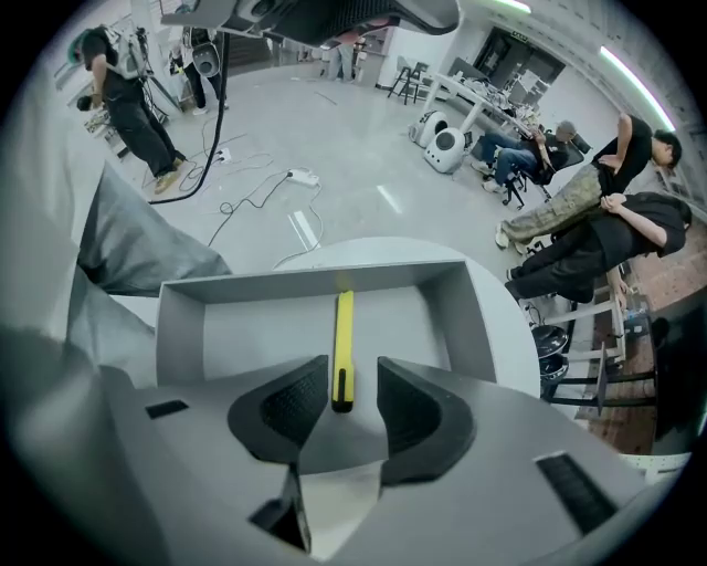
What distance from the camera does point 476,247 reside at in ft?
3.775

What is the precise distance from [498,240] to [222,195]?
239.4cm

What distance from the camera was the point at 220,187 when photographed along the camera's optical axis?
103.4cm

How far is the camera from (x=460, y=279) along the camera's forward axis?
0.135 metres

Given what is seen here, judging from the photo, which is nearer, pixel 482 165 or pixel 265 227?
pixel 265 227

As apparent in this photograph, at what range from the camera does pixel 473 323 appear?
12.3 centimetres

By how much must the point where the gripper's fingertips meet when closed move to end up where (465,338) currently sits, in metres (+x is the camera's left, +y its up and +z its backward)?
(-0.108, 0.001, -0.025)

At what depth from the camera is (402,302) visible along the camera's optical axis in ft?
0.551

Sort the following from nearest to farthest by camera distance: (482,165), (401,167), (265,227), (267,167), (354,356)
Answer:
(354,356) < (265,227) < (267,167) < (401,167) < (482,165)

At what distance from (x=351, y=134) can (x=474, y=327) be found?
2.012m

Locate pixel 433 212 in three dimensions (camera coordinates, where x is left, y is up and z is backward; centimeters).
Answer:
(-61.4, 54.2, -117.6)

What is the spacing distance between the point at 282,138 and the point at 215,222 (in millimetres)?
1071

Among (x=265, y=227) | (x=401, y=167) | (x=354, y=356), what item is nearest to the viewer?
(x=354, y=356)

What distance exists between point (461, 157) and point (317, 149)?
1311mm

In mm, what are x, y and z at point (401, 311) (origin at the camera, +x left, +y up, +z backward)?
(-48, -30, -165)

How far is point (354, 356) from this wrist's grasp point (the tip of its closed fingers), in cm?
4.3

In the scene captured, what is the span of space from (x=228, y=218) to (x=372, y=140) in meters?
1.515

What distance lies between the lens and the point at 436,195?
4.110 ft

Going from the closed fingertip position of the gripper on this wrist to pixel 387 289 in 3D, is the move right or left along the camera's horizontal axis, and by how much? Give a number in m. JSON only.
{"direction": "right", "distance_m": 0.040}

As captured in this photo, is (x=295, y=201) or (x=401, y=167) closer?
(x=295, y=201)

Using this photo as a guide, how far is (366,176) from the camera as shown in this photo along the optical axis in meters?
1.192

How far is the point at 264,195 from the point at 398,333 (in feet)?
4.347

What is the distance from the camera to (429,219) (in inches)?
45.11

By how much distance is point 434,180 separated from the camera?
1315 millimetres

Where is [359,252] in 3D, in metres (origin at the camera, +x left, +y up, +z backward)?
(-0.005, 0.029, -0.162)
